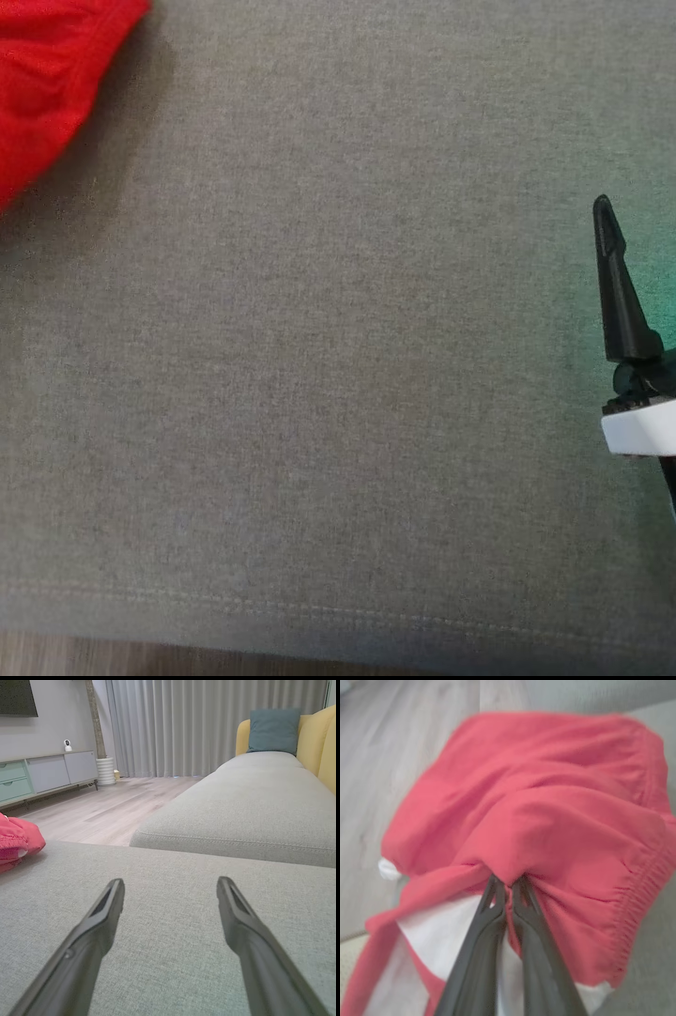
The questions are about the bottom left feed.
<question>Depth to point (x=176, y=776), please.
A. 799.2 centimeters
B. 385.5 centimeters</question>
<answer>B</answer>
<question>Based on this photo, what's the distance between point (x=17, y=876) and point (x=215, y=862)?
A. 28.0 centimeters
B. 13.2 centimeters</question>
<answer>A</answer>
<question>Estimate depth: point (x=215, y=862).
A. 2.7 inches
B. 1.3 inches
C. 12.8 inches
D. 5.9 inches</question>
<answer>C</answer>
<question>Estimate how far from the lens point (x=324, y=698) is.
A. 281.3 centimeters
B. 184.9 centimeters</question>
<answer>A</answer>
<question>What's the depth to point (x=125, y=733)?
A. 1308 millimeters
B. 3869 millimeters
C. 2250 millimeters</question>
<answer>B</answer>
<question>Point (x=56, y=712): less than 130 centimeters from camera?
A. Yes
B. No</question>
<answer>B</answer>
